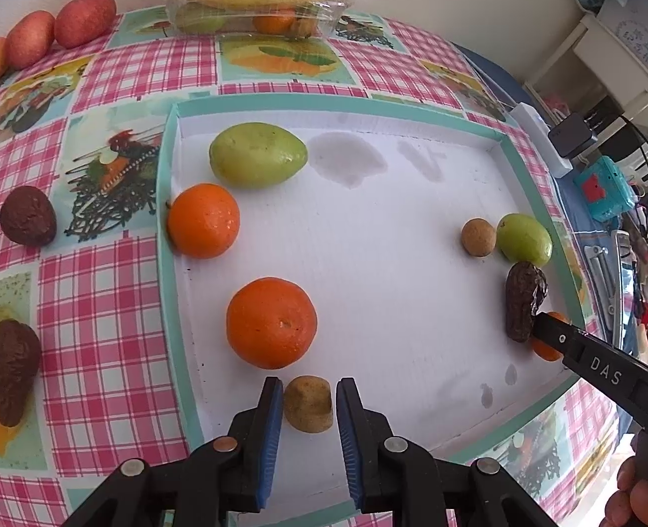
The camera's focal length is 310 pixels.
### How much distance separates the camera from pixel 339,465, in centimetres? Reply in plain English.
The range from the camera to pixel 339,465 is 12.7 cm.

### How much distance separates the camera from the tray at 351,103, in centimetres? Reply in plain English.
The range from the camera to the tray at 351,103 is 19.3 cm.

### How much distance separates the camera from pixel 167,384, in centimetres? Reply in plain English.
The range from the camera to pixel 167,384 is 12.2 cm.

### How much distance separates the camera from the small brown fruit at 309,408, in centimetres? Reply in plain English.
The range from the camera to the small brown fruit at 309,408 is 11.2 cm.

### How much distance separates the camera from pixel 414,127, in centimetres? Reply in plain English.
The range from the camera to pixel 414,127 is 22.3 cm.

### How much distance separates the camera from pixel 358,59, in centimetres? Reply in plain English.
The range from the camera to pixel 358,59 is 26.3 cm.

